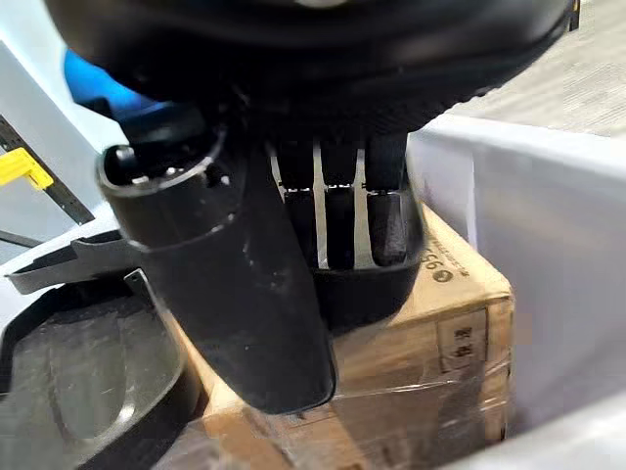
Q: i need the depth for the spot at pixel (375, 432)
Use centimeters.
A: 12.4 centimeters
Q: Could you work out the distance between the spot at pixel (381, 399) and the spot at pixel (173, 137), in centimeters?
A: 11.6 centimeters
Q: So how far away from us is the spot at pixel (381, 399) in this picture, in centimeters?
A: 11.8 centimeters
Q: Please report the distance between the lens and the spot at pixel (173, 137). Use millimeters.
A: 57 millimeters
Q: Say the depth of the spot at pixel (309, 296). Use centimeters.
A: 7.4 centimeters
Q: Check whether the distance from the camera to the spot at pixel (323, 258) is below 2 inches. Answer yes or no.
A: no
